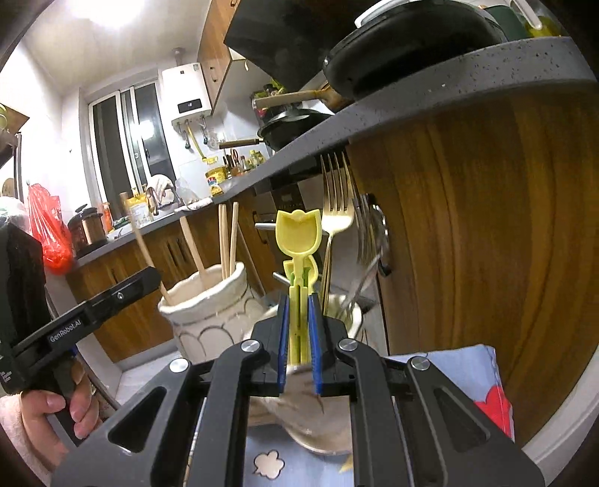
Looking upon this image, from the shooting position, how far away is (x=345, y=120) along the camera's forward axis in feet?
0.985

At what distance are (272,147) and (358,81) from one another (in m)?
0.786

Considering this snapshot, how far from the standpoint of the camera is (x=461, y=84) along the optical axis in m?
0.138

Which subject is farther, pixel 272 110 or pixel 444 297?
pixel 272 110

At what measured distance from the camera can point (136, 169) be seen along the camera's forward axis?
1.558 m

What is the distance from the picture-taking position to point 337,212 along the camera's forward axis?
17.0cm

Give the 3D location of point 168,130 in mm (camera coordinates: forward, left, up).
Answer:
(1534, 1069, 963)

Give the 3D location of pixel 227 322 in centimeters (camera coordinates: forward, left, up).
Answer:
(15.2, 4.9, -5.4)

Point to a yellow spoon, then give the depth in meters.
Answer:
[298, 232], 0.141 meters

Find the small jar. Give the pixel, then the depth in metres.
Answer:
(354, 318), 0.130 metres

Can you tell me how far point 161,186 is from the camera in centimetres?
139.2

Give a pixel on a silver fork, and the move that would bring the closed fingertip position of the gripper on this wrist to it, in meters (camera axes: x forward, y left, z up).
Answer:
(369,240), offset (0.003, -0.042, 0.040)

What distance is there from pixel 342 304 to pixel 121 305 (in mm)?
160

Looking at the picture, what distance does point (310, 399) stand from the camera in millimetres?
108

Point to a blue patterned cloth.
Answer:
(483, 378)

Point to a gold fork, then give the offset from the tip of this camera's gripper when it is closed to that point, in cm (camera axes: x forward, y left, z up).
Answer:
(337, 210), offset (4.1, -2.9, 6.3)

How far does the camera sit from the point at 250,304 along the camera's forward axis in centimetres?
17.1

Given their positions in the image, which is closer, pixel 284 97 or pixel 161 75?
pixel 284 97

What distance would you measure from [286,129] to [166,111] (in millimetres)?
1212

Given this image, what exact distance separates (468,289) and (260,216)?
0.787m

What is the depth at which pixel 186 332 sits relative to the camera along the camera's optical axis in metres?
0.146

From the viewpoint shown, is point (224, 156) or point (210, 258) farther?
point (224, 156)
